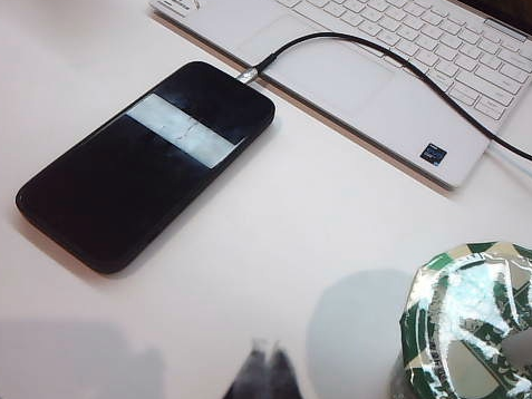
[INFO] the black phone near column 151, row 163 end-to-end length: 16.4 cm
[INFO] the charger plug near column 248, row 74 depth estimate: 38.4 cm
